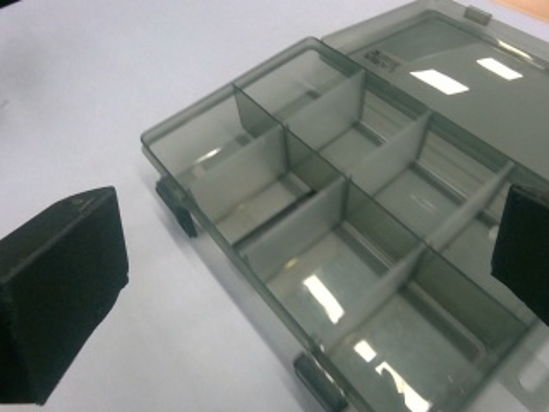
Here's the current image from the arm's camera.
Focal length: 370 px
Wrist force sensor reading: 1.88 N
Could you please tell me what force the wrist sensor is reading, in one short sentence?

The wrist force sensor is reading 1.88 N.

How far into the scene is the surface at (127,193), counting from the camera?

0.241 m

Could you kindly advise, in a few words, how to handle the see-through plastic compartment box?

Grip its sides gently, without squeezing hard.

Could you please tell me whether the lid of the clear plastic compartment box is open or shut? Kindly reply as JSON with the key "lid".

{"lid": "open"}

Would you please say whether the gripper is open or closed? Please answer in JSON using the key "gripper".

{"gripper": "open"}

